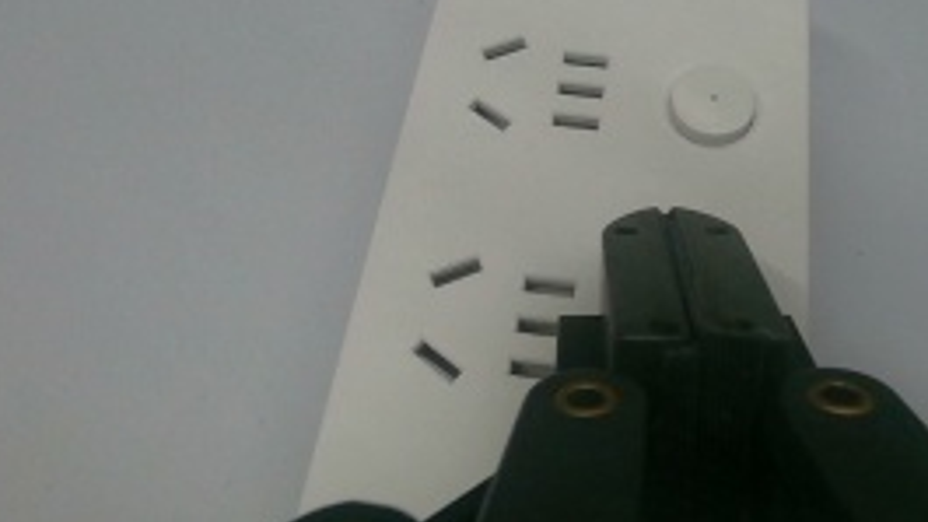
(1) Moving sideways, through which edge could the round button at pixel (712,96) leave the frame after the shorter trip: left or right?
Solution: right
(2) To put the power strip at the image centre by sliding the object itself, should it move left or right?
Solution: left
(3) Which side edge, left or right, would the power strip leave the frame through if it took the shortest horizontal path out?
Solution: right
